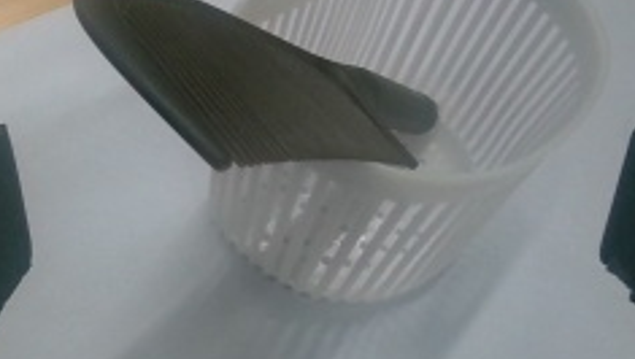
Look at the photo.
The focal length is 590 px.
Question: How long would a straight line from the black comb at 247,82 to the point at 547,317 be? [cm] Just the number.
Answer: 18.8

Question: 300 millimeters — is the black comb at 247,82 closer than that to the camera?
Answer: Yes.

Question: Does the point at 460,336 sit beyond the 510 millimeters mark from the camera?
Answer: No.

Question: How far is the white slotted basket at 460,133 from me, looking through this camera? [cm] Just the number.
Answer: 27.3

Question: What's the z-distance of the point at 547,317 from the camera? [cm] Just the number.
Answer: 24.6

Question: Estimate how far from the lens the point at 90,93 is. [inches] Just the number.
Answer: 10.1

